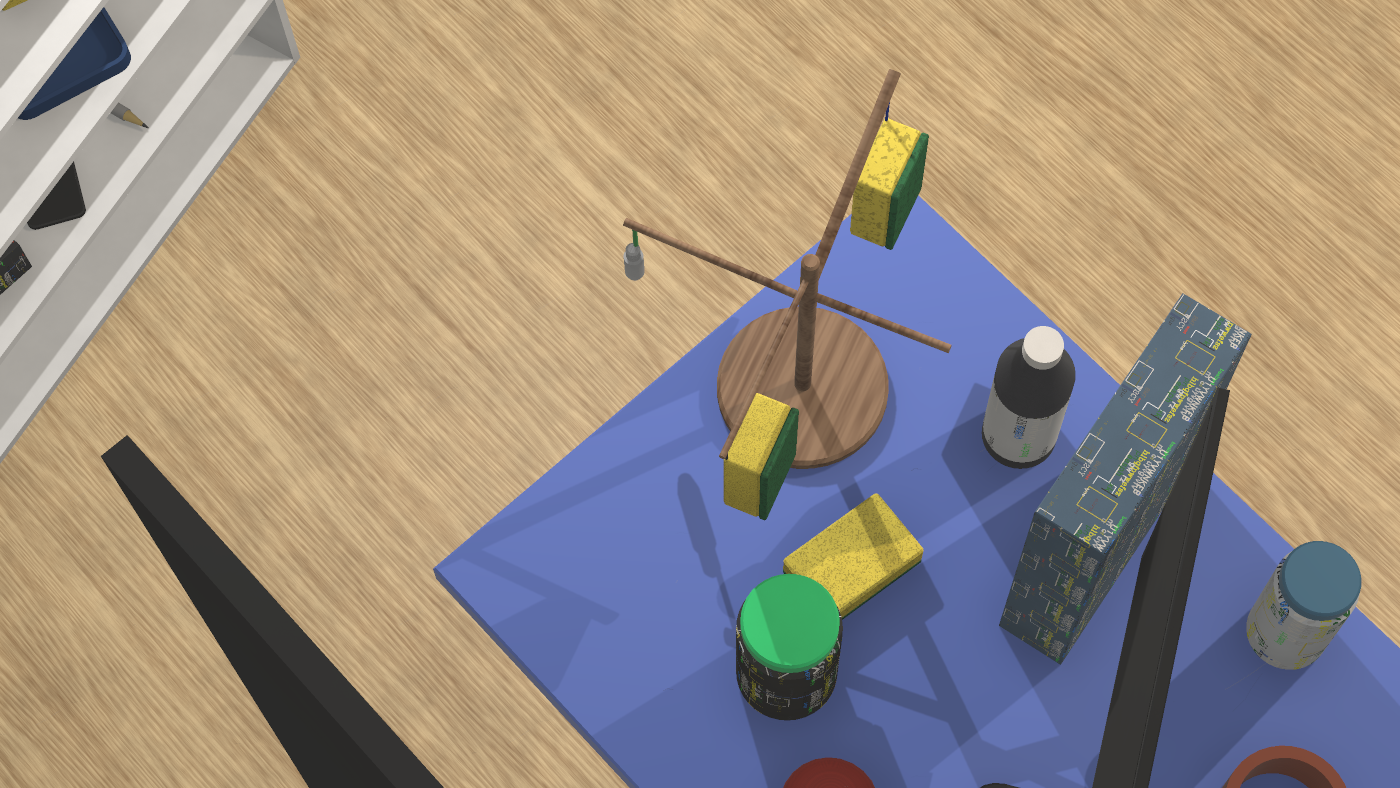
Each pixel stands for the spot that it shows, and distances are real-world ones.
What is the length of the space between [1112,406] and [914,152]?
0.272 metres

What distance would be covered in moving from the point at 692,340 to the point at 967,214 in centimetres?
37.5

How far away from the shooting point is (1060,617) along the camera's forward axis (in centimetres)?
197.3

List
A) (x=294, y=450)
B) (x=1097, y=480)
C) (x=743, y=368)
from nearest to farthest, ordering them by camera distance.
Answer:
1. (x=1097, y=480)
2. (x=743, y=368)
3. (x=294, y=450)

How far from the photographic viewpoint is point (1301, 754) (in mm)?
1986

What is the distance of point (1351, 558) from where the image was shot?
1.948 meters

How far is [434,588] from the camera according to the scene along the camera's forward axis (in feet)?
10.011

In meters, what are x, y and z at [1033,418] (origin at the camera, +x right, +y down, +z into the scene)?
(0.256, 0.019, 2.023)

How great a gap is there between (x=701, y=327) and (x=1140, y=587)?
1.350 m

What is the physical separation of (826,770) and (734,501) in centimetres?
21.2

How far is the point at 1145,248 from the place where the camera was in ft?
10.511

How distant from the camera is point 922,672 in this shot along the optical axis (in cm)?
206.3

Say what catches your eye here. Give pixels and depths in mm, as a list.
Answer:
- sponge (889, 183): 1990 mm
- jar (788, 646): 1926 mm

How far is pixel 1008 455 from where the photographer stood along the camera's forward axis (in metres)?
2.105

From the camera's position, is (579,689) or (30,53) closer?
(579,689)

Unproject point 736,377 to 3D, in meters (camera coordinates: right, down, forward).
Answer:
(0.030, -0.013, 2.144)

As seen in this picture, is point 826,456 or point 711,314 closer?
point 826,456

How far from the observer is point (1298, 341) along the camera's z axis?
10.352ft
